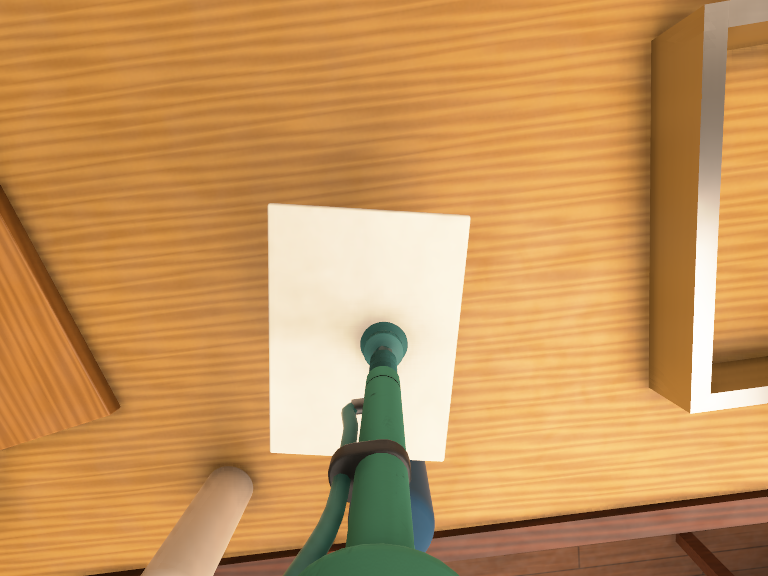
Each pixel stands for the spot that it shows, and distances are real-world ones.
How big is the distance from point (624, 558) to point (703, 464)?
69.10 inches

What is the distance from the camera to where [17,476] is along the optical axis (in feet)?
1.402

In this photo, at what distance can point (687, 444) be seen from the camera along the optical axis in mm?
419

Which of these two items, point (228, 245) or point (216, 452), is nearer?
point (228, 245)

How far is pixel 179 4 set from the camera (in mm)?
323

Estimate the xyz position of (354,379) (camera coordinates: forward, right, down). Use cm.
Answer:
(23.1, -2.1, 6.4)

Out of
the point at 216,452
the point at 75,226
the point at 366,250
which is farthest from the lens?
the point at 216,452

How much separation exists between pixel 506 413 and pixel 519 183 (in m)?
0.274

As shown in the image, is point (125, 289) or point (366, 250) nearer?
point (366, 250)

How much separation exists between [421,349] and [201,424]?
13.38 inches

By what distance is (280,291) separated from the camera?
219 millimetres

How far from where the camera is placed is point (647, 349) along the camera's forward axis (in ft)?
1.290

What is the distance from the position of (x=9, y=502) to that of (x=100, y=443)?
161 millimetres

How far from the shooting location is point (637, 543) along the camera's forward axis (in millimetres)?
1573

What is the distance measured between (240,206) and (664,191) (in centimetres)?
44.6

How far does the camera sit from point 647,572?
1607 mm

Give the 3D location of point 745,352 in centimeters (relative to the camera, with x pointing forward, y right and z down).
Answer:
(39.4, 43.2, 7.7)

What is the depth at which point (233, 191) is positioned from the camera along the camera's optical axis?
357 millimetres

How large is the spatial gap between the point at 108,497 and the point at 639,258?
72.3cm

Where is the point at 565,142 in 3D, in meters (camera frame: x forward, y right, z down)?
(0.348, 0.191, -0.153)

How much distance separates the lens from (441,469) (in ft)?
1.396

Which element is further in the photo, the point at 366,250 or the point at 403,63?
the point at 403,63

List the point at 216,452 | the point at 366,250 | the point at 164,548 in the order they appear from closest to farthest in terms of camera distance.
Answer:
the point at 366,250
the point at 164,548
the point at 216,452
